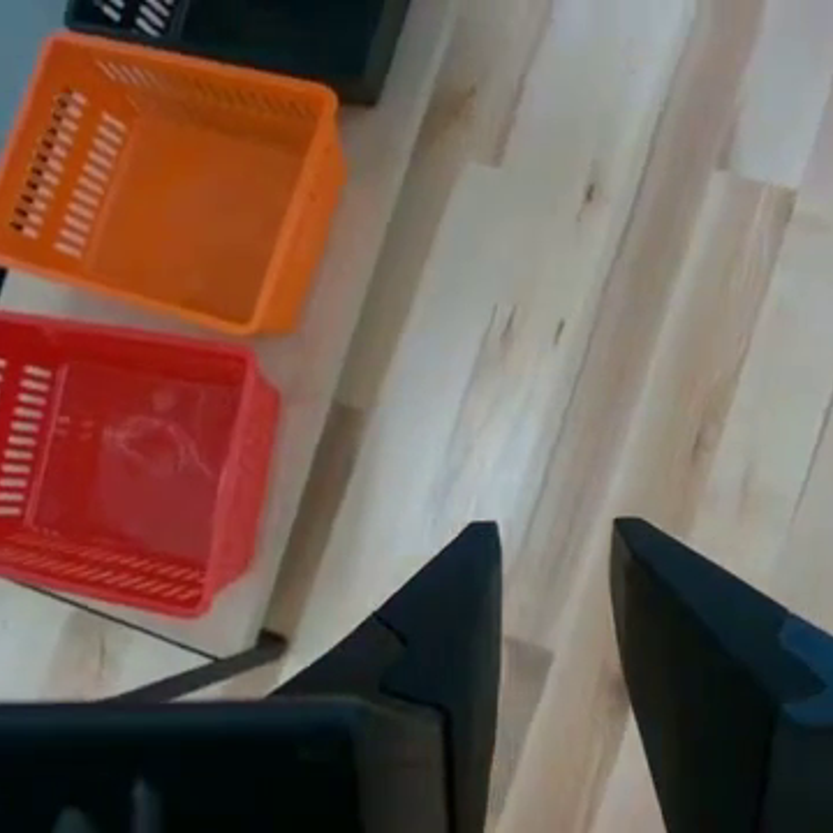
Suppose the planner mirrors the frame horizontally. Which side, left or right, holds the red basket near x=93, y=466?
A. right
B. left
A
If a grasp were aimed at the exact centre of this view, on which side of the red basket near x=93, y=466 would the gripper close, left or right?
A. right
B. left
A
